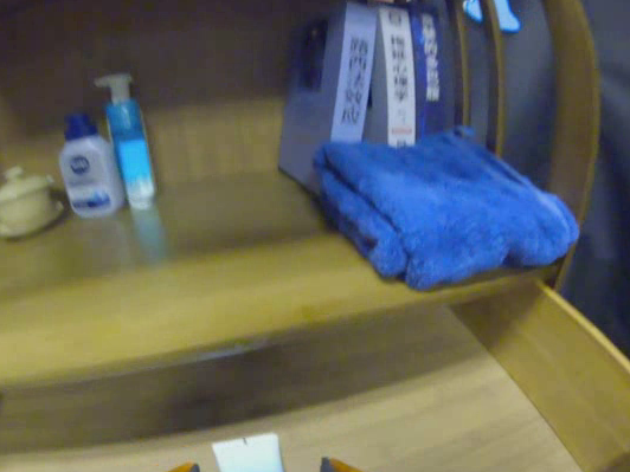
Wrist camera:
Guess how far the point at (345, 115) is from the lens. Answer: Close to 365 mm.
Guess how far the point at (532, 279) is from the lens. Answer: Close to 270 mm.
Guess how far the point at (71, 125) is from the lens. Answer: Close to 339 mm.
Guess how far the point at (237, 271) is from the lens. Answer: Close to 263 mm.
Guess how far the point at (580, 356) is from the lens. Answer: Close to 232 mm.
